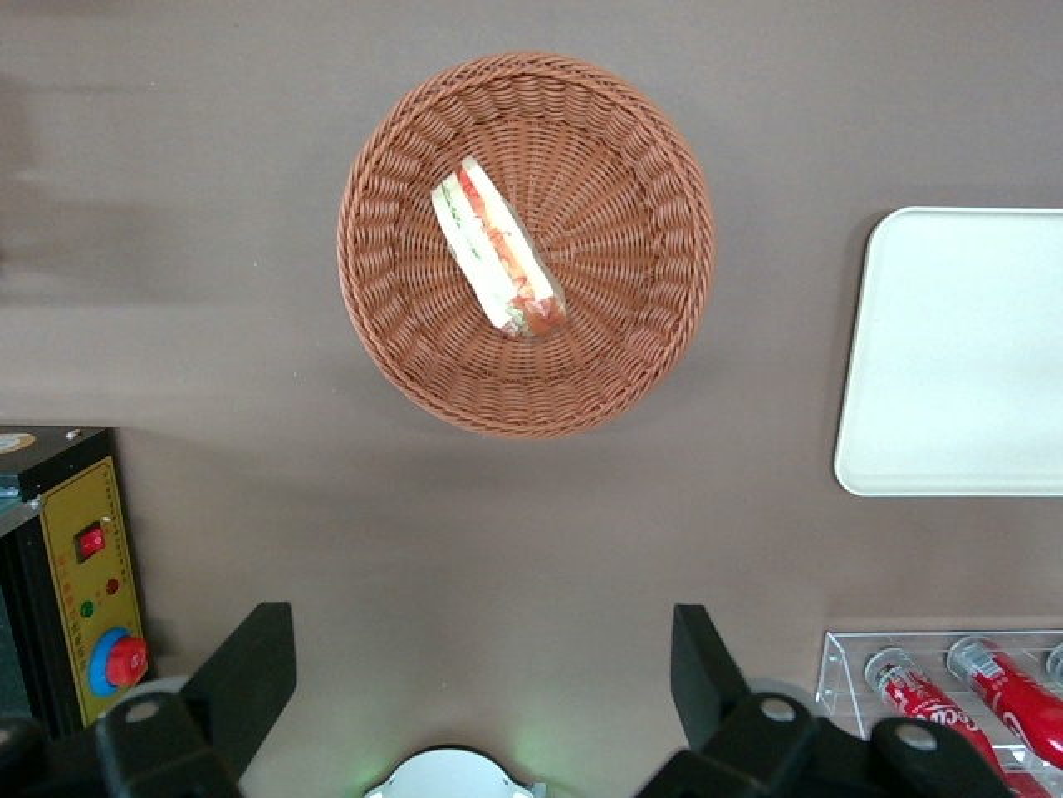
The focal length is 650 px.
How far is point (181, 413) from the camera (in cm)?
58.3
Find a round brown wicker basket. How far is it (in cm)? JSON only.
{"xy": [646, 316], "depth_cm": 54.8}
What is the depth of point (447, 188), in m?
0.499
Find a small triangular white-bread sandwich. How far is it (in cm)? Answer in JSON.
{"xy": [495, 250], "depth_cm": 45.4}
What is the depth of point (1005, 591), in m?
0.658
